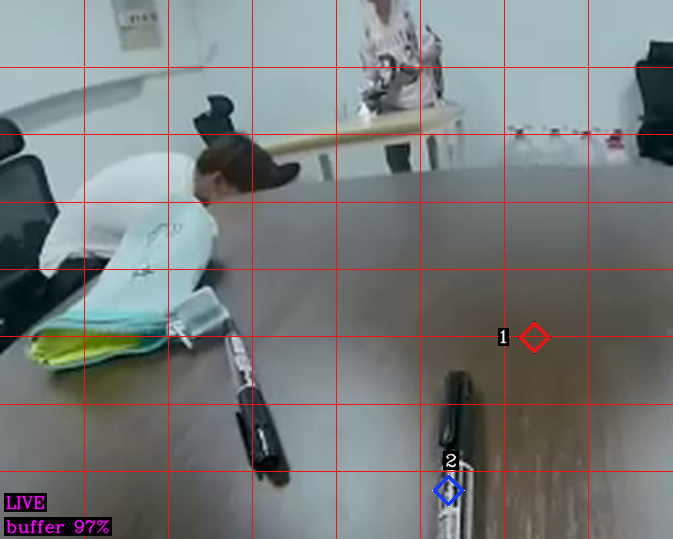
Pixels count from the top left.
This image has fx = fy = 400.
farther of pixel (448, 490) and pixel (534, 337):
pixel (534, 337)
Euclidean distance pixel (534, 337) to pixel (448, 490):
9.4cm
